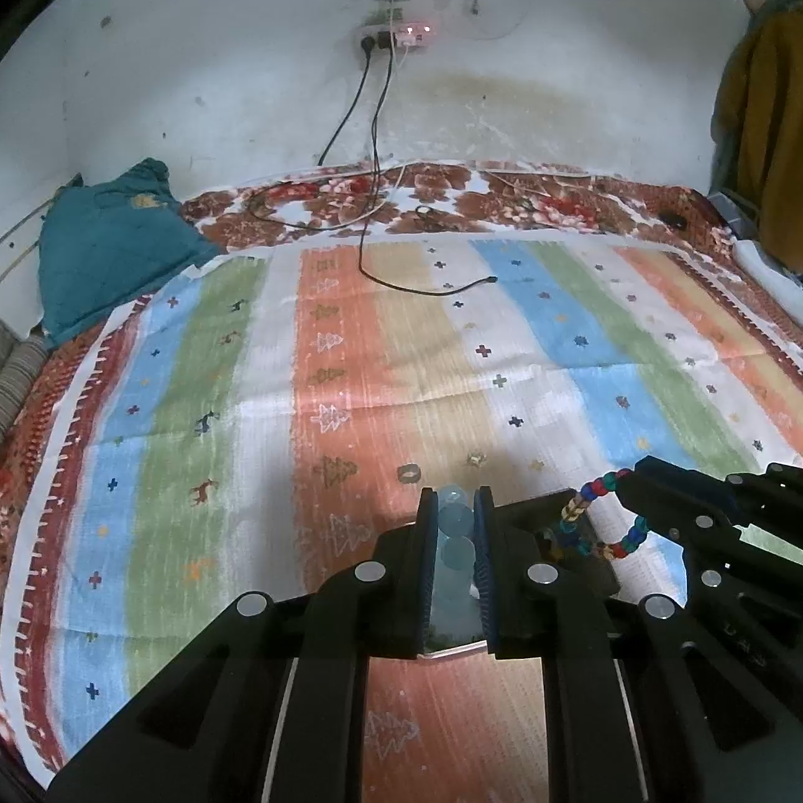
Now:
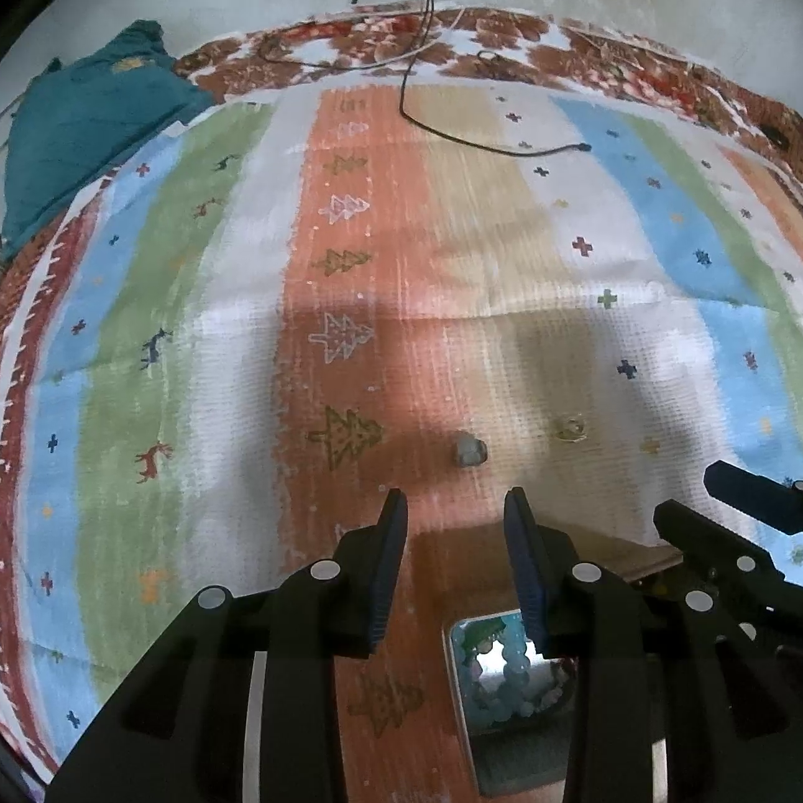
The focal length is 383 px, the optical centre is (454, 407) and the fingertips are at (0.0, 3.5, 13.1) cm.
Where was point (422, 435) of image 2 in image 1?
[381, 469]
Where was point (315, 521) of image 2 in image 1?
[317, 512]
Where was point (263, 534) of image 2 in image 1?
[284, 524]
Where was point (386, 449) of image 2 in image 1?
[359, 476]
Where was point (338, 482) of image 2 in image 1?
[331, 494]
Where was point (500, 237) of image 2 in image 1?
[427, 353]
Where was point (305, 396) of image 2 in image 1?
[310, 449]
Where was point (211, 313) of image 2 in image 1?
[245, 404]
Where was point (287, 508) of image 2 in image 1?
[300, 508]
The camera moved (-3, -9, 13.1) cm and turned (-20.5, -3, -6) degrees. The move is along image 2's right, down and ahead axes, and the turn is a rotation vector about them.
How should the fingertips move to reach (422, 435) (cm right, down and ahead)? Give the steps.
Match in image 1: (381, 469)
Lens distortion: small
With the camera's turn undone = (381, 469) rotated by (20.5, 3, 6) degrees = (402, 324)
Disparity in y = 324 − 435 = -111 px
Pixels from centre = 324 − 407 = -83 px
Depth = (focal length × move down − pixels from centre × move ahead) ÷ disparity = (383 × (-9) − (-83) × 13.1) ÷ (-111) = (-3447 − (-1087.3)) ÷ (-111) = -2359.7 ÷ (-111) = 21.3 cm
Right of the camera = (x − centre x) × depth ÷ focal length = (422 − 454) × 21.3 ÷ 383 = -1.8 cm
Down from the camera = (y − centre y) × depth ÷ focal length = (435 − 407) × 21.3 ÷ 383 = 1.6 cm
From the fingertips = (right, down, depth) − fingertips = (-1.8, 1.6, 21.3) − (0.0, 3.5, 13.1) = (-1.8, -1.9, 8.2) cm
Would the fingertips close on that exact spot? no
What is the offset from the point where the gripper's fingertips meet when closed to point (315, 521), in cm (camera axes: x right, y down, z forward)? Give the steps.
Match in image 1: (317, 512)
Lens distortion: small
With the camera's turn undone = (317, 512) rotated by (20.5, 3, 6) degrees = (340, 359)
Disparity in y = 359 − 521 = -162 px
Pixels from centre = 359 − 407 = -48 px
Depth = (focal length × move down − pixels from centre × move ahead) ÷ disparity = (383 × (-9) − (-48) × 13.1) ÷ (-162) = (-3447 − (-628.8)) ÷ (-162) = -2818.2 ÷ (-162) = 17.4 cm
Right of the camera ≈ -6.9 cm
Down from the camera ≈ 5.6 cm
From the fingertips = (right, down, depth) − fingertips = (-6.9, 5.6, 17.4) − (0.0, 3.5, 13.1) = (-6.9, 2.1, 4.3) cm
Would the fingertips close on that exact spot? no
